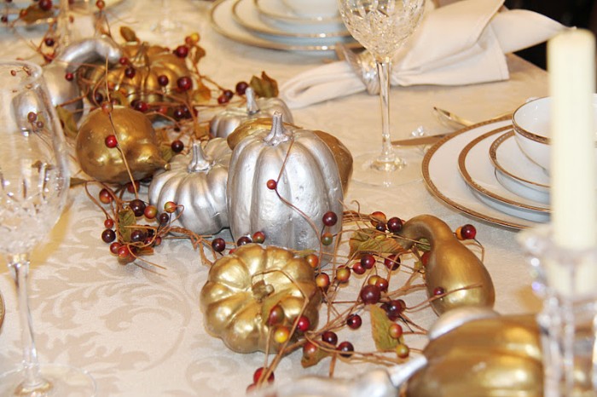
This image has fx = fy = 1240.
[request] Measure the width of the white candle from the image. No need to be exact.
[reply] The breadth of the white candle is about 2 centimeters.
[request] will need to grip the gold gourd at (256,295), how wide is it
No need to be exact.
[reply] The width of the gold gourd at (256,295) is 8 centimeters.
[request] Is the silver pumpkin at (292,187) small enough across to fit a 20 centimeters opening? Write 1 for yes and 0 for no.
[reply] 1
[request] Give me the range from the camera to the gold pumpkin at (323,135). No need to be exact.
[reply] From where the picture was taken, the gold pumpkin at (323,135) is about 115 centimeters away.
